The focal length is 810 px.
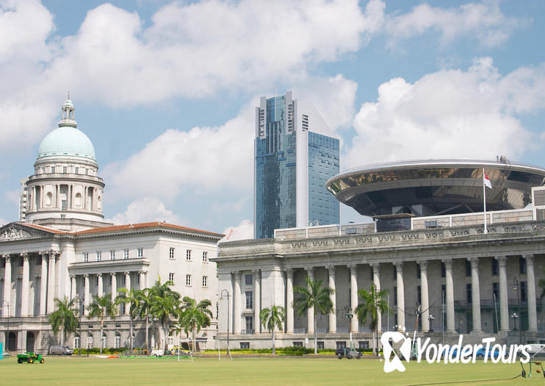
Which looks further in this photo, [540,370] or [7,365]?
[7,365]

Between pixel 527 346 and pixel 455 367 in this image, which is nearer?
pixel 455 367

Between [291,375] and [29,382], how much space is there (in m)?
15.9

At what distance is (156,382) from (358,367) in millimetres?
23580

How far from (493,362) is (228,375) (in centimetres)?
3028

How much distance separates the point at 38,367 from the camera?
6581cm

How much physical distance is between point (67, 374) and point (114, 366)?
56.7 ft

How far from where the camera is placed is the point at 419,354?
2815 inches

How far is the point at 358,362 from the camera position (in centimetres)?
7738

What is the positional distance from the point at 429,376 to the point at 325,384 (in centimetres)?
923

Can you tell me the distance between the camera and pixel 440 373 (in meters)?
48.8

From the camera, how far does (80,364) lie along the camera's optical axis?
76312mm

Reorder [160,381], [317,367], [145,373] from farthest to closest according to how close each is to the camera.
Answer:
[317,367], [145,373], [160,381]

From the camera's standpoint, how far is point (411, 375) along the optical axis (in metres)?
46.2

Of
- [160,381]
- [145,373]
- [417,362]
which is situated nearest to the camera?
[160,381]

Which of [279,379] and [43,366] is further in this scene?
[43,366]

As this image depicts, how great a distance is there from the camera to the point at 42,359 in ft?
261

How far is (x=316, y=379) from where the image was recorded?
4438 cm

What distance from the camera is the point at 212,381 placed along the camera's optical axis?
4131 cm

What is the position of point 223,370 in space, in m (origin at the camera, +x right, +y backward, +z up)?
(-3.39, -56.22, -12.32)

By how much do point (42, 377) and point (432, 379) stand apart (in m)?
22.0

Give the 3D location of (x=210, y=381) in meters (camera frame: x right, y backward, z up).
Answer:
(-3.22, -42.06, -9.75)

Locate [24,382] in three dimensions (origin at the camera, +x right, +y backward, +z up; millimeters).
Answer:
(-12388, -40531, -9470)
